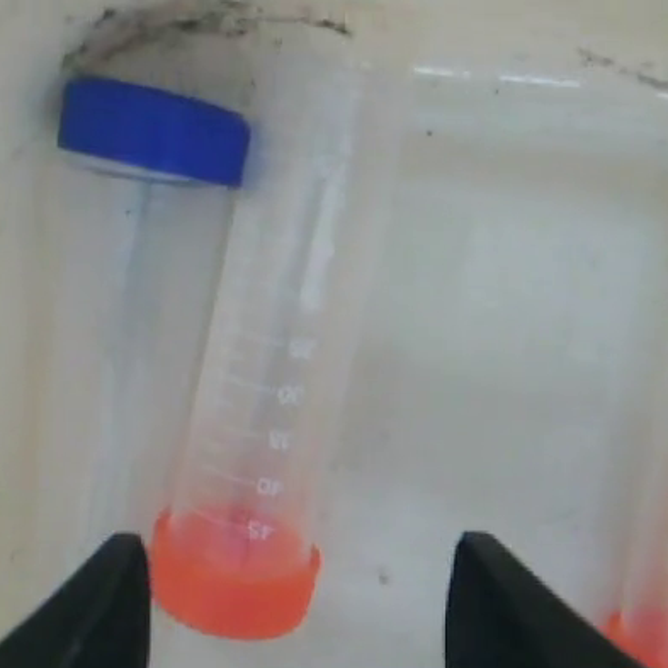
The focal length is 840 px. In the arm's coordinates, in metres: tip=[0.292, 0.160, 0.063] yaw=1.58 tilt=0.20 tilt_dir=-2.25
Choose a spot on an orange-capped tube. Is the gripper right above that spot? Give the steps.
Orange-capped tube: at (237, 587)
Where the gripper would land: (340, 465)
Error right in the image: about -0.016 m
Error up in the image: about -0.017 m
Image right, in the arm's axes = (cos(yaw), sin(yaw)) = (cos(1.58), sin(1.58)) = (-0.009, 1.000)
Image up, in the arm's axes = (-sin(yaw), cos(yaw)) = (-1.000, -0.009)
Move = error right * image right + error up * image up = -0.016 * (-0.009, 1.000) + (-0.017) * (-1.000, -0.009) = (0.017, -0.016) m
Goal = tip + move = (0.292, 0.160) + (0.017, -0.016) = (0.309, 0.144) m
Distance to move = sqrt(0.017^2 + (-0.016)^2) = 0.023 m
Lined up (within 0.02 m)? 0.023 >= 0.02, so no
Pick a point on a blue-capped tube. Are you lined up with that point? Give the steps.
Blue-capped tube: at (155, 133)
Where the gripper would land: (340, 465)
Error right in the image: about -0.030 m
Error up in the image: about 0.065 m
Image right, in the arm's axes = (cos(yaw), sin(yaw)) = (cos(1.58), sin(1.58)) = (-0.009, 1.000)
Image up, in the arm's axes = (-sin(yaw), cos(yaw)) = (-1.000, -0.009)
Move = error right * image right + error up * image up = -0.030 * (-0.009, 1.000) + 0.065 * (-1.000, -0.009) = (-0.065, -0.031) m
Goal = tip + move = (0.292, 0.160) + (-0.065, -0.031) = (0.227, 0.129) m
Distance to move = sqrt((-0.065)^2 + (-0.031)^2) = 0.072 m
Lined up (within 0.02 m)? 0.072 >= 0.02, so no
